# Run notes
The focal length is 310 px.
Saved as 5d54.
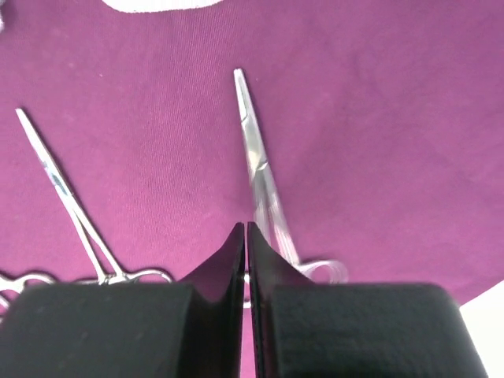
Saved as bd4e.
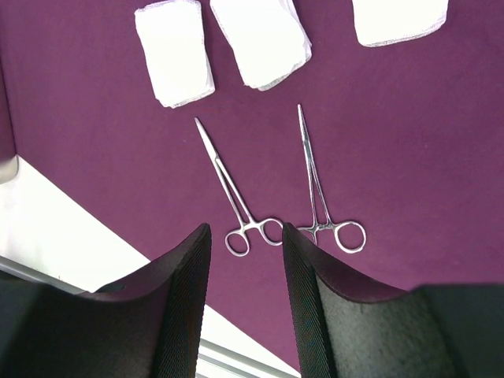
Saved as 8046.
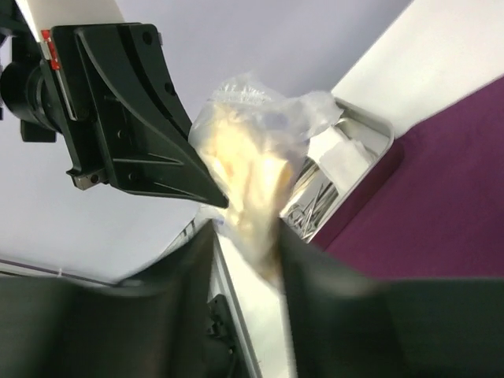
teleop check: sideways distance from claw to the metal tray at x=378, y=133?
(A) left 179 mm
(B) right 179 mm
B
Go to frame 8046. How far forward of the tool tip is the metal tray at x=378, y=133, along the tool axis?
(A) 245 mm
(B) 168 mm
A
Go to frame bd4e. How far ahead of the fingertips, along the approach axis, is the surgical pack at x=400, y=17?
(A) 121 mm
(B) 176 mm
A
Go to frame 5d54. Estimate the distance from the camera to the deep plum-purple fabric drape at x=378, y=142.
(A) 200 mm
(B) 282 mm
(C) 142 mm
C
